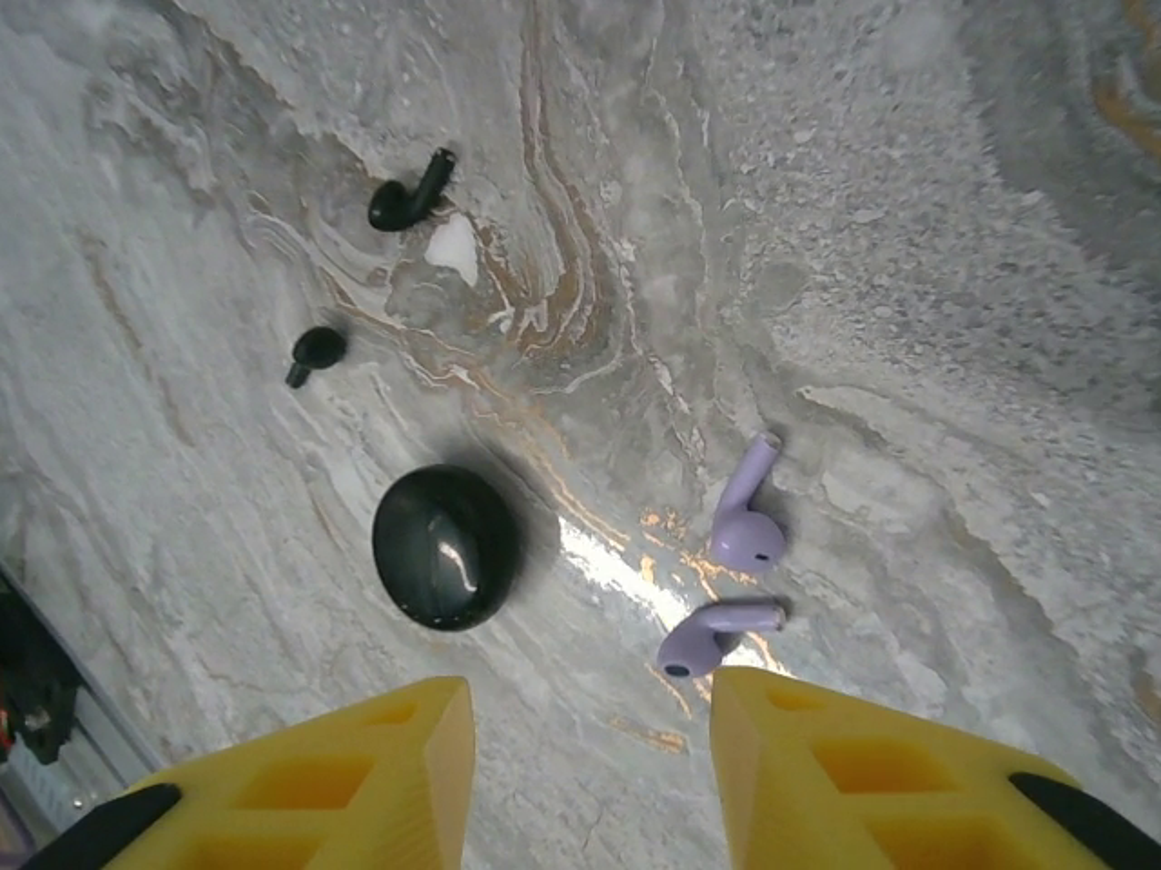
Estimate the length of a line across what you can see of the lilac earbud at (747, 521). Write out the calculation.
Physical span ≈ 2.8 cm
Opposite edges: (747, 450), (747, 571)
Span in pixels = 571 - 450 = 121 px
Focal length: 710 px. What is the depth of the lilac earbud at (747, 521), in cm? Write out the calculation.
Distance = focal length * physical span / span in pixels = 710 * 2.8 / 121 = 16.4 cm
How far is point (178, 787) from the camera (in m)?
0.065
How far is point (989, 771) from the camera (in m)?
0.063
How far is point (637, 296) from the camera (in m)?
0.180
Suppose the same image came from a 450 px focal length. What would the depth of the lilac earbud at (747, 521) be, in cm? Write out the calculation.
Distance = focal length * physical span / span in pixels = 450 * 2.8 / 121 = 10.4 cm
